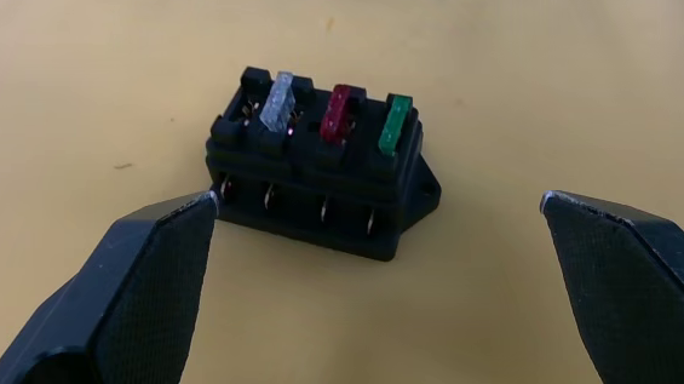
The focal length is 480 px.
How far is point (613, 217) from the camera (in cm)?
7.9
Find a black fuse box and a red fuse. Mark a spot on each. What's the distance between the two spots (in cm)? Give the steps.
Black fuse box: pixel (304, 182), depth ≈ 13.8 cm
Red fuse: pixel (333, 129), depth ≈ 13.1 cm
Difference across the image ≈ 1.7 cm
Depth difference = 13.8 − 13.1 = 0.7 cm
Straight-line distance = √(difference across the image² + depth difference²) = √(1.7² + 0.7²) = 1.8 cm
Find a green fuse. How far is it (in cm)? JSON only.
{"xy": [401, 104], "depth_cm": 13.5}
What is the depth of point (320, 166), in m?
0.134
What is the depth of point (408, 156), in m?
0.141
